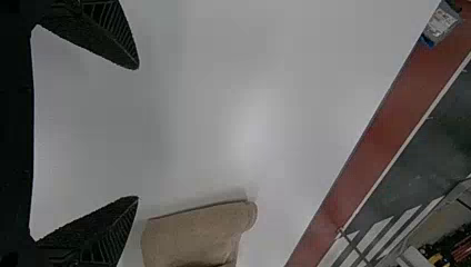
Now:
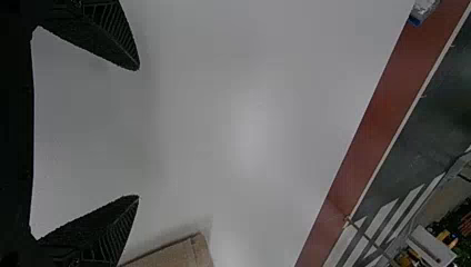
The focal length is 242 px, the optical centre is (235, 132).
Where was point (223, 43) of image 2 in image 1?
[242, 57]
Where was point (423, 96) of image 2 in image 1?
[430, 117]
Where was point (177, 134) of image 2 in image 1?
[191, 131]
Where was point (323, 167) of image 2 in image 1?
[320, 176]
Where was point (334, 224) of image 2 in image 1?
[326, 234]
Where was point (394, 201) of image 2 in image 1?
[389, 219]
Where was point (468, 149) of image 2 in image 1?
[469, 175]
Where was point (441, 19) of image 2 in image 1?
[455, 43]
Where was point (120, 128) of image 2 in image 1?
[144, 121]
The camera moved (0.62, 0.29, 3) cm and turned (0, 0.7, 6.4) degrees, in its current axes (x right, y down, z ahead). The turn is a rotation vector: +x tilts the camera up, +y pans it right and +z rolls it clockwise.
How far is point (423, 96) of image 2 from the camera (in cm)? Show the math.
In image 1: (430, 117)
Lens distortion: small
With the camera's turn undone = (430, 117) rotated by (0, -0.7, -6.4) degrees = (422, 96)
Parallax in x = 422 - 423 = -1 px, too small to triangulate
Depth by eye ≈ 248.4 cm
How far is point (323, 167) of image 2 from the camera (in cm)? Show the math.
In image 1: (320, 176)
Lens distortion: small
With the camera's turn undone = (320, 176) rotated by (0, -0.7, -6.4) degrees = (321, 166)
Parallax in x = 321 - 323 = -2 px, too small to triangulate
Depth by eye ≈ 45.0 cm
